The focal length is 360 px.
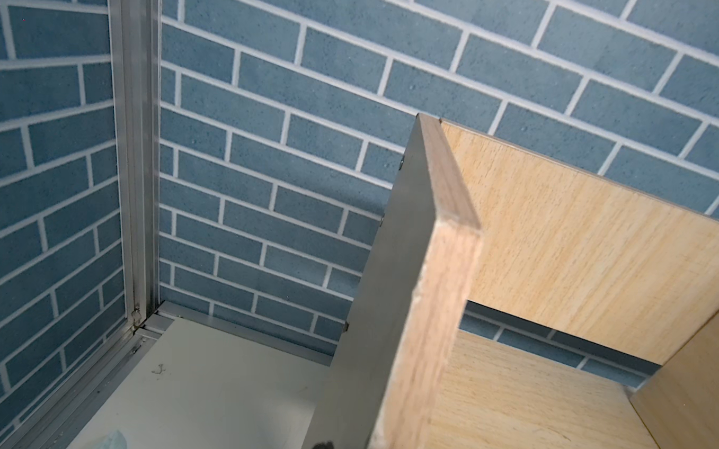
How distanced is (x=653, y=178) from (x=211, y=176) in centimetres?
50.7

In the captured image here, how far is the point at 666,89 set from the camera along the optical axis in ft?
1.137

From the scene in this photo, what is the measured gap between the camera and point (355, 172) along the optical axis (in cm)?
42.3

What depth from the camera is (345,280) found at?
485 mm

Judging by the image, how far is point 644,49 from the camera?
0.337 m

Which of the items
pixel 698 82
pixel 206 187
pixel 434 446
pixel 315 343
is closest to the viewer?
pixel 434 446

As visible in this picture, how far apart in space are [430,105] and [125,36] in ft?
1.039

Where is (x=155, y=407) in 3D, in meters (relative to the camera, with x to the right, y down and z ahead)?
(-0.228, 0.193, 0.395)

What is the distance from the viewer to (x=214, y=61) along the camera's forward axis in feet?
1.303

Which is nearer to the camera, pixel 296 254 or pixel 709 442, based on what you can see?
pixel 709 442

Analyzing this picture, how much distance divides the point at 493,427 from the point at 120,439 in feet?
1.235

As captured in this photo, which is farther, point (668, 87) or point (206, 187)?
point (206, 187)

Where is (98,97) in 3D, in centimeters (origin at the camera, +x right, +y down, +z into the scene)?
(-26.8, -12.1, 37.7)

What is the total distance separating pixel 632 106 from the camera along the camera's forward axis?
1.170 ft

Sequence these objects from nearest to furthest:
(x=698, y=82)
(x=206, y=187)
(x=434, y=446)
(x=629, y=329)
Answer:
(x=434, y=446)
(x=629, y=329)
(x=698, y=82)
(x=206, y=187)

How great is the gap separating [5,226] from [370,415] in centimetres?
39.3

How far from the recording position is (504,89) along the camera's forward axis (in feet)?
1.204

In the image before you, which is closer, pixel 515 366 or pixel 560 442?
pixel 560 442

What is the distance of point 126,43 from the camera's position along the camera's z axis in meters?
0.373

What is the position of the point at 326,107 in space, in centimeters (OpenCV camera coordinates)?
(-3.7, -12.0, 39.9)

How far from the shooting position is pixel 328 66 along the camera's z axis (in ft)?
1.253

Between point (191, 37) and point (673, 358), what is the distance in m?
0.488

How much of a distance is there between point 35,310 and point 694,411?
0.551 meters
